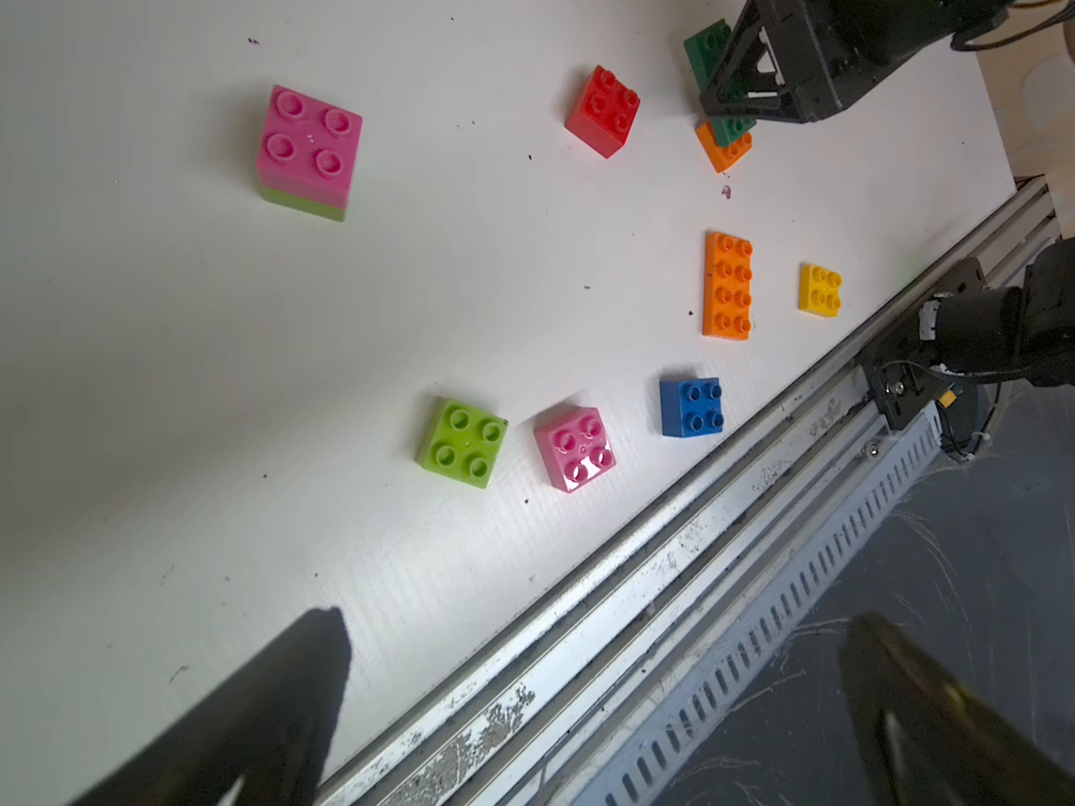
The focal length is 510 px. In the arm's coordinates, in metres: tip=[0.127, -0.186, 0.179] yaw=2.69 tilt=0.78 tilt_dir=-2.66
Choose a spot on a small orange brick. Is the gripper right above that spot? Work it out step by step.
Small orange brick: at (726, 252)
Spot straight below the gripper: (413, 506)
Error right in the image ≈ 0.187 m
Error up in the image ≈ 0.137 m
Image right, in the arm's axes = (cos(yaw), sin(yaw)) = (cos(2.69), sin(2.69)) = (-0.900, 0.436)
Image up, in the arm's axes = (-sin(yaw), cos(yaw)) = (-0.436, -0.900)
Move = error right × image right + error up × image up = 0.187 × (-0.900, 0.436) + 0.137 × (-0.436, -0.900) = (-0.228, -0.042) m
Goal = tip + move = (0.127, -0.186) + (-0.228, -0.042) = (-0.101, -0.228) m
Length of the move = √((-0.228)² + (-0.042)²) = 0.232 m
Lined up (within 0.02 m)? 0.232 ≥ 0.02, so no
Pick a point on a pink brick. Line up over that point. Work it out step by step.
Pink brick: at (310, 132)
Spot straight below the gripper: (413, 506)
Error right in the image ≈ -0.051 m
Error up in the image ≈ 0.141 m
Image right, in the arm's axes = (cos(yaw), sin(yaw)) = (cos(2.69), sin(2.69)) = (-0.900, 0.436)
Image up, in the arm's axes = (-sin(yaw), cos(yaw)) = (-0.436, -0.900)
Move = error right × image right + error up × image up = -0.051 × (-0.900, 0.436) + 0.141 × (-0.436, -0.900) = (-0.016, -0.149) m
Goal = tip + move = (0.127, -0.186) + (-0.016, -0.149) = (0.111, -0.335) m
Length of the move = √((-0.016)² + (-0.149)²) = 0.150 m
Lined up before moving (within 0.02 m)? 0.150 ≥ 0.02, so no
